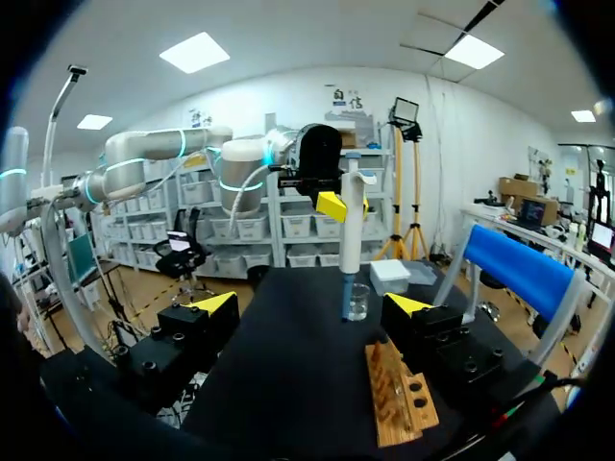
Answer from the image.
From where this photo was taken, how far away is the pipette seen at (351, 241) (metres)? Return JSON. -> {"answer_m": 0.23}
Report the depth value at the point at (296, 264). Report lengths in metres. Return JSON. -> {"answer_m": 2.09}
Is the gap between the camera and the point at (363, 261) smaller than 1.6 metres? Return JSON. -> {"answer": false}
How far from the camera would you say the point at (380, 82) is (metres)? Return JSON. -> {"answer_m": 2.03}
Work out how far the point at (296, 264) is from the pipette seen at (351, 241). Report lengths in metres. Return JSON. -> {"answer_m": 1.91}
How far from the camera would you say the point at (256, 91) is (metres)? Return JSON. -> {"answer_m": 2.18}
